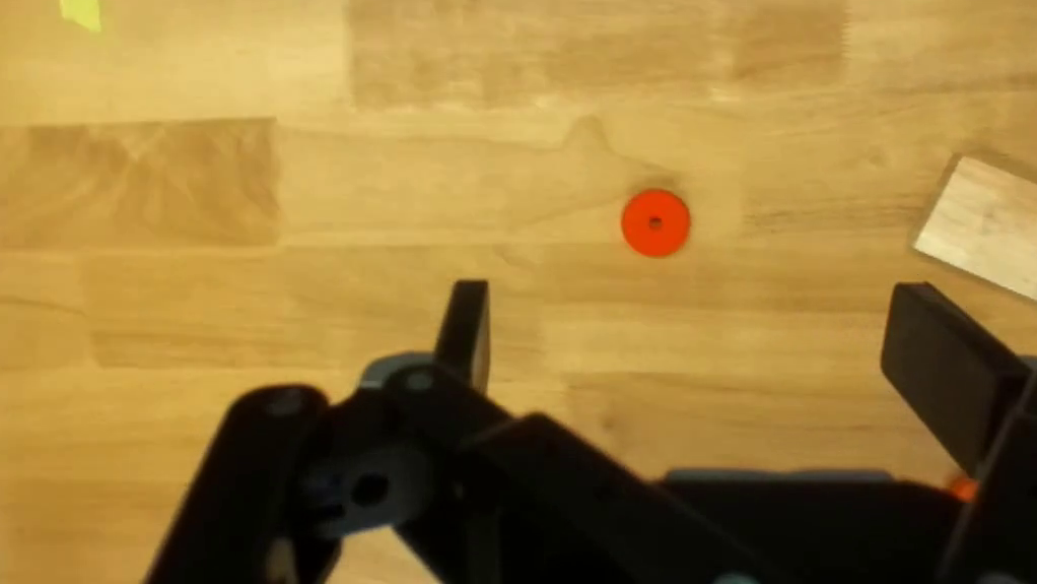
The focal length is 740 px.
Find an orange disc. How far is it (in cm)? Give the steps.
Pixel: (653, 219)
Endpoints: (621, 222), (690, 222)
Apparent size = 690 - 621 = 69 px
True size ≈ 3.7 cm
Distance from the camera = focal length × true size / apparent size = 740 × 3.7 / 69 = 39.7 cm
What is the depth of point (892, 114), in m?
0.393
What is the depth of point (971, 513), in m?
0.079
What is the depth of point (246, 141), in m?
0.439
